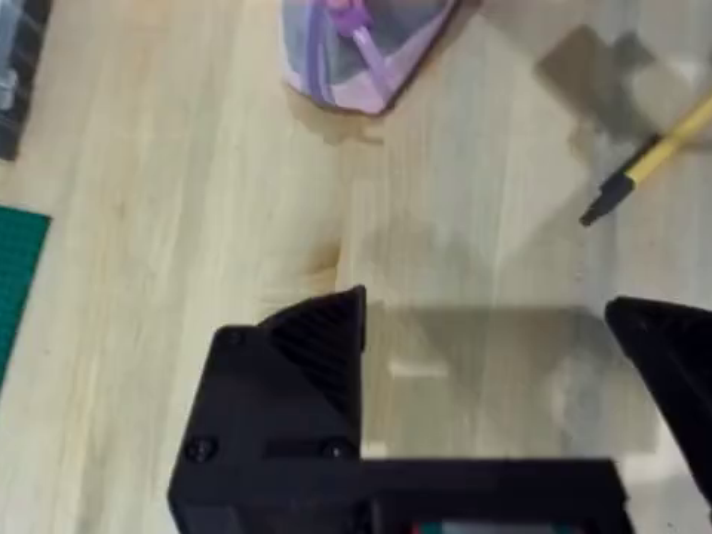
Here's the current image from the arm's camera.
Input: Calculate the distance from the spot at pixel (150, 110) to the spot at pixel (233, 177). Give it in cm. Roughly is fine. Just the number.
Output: 8
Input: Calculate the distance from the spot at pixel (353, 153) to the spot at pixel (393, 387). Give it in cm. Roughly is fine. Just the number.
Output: 14
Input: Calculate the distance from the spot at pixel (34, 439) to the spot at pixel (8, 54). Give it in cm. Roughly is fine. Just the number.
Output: 24
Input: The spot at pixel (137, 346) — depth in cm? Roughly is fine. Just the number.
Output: 33
